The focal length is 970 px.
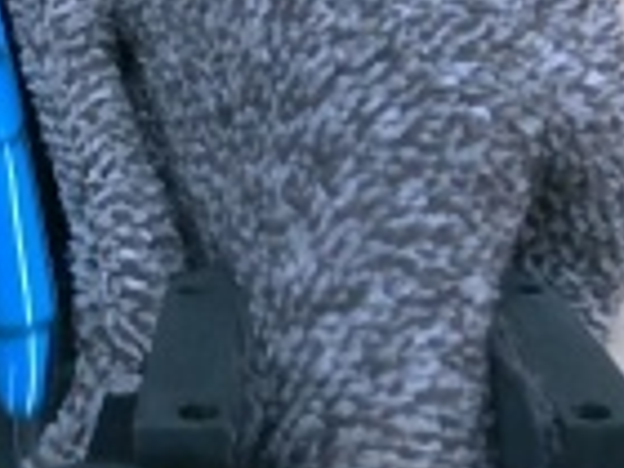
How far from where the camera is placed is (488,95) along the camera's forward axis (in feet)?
0.26

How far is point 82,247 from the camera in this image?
0.10m

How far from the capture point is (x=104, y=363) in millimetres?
94

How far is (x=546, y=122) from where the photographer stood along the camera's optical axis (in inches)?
3.28

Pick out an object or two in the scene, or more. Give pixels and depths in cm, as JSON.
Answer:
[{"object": "grey cloth", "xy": [372, 86], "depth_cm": 7.6}]

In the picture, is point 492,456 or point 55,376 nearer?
point 492,456

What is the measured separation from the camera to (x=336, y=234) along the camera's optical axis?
0.240 feet

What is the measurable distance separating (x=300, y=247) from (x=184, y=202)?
0.02 m

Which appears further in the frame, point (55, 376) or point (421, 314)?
point (55, 376)

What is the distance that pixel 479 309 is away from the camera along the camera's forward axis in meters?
0.07

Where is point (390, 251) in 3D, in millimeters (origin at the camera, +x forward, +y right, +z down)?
(72, 6, 1)

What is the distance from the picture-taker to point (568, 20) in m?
0.09

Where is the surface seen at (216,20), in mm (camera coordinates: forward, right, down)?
(85, -8, -19)

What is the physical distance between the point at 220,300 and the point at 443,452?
0.02 metres

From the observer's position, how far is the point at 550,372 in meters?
0.07
